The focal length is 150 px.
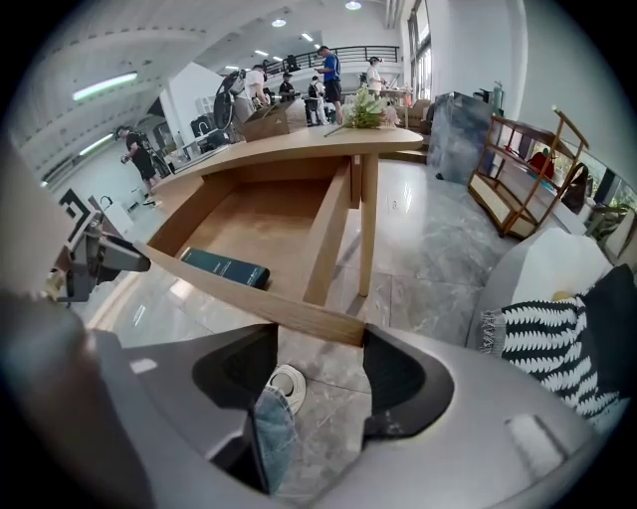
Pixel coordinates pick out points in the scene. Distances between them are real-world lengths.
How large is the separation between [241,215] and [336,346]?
421 millimetres

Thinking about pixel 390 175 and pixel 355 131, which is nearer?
pixel 355 131

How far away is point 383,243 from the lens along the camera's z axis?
25.11 inches

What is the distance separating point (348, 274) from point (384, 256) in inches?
6.79

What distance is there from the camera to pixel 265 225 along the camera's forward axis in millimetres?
254

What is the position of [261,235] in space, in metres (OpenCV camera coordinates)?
(-0.101, -0.029, 0.240)

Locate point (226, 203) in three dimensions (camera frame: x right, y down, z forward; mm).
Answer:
(-238, -123, 329)

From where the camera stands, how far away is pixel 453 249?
0.562 m

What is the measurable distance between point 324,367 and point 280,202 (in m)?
0.424

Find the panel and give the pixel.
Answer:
(269,302)

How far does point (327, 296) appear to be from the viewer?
1.642 ft

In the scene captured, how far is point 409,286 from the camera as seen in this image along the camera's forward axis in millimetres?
482

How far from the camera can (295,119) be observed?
40.0 centimetres

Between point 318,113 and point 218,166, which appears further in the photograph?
point 318,113

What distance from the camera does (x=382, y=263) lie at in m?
0.564

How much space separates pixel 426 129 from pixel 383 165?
1.410 meters

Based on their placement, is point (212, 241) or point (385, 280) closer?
point (212, 241)

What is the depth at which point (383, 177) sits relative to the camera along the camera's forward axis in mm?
1138
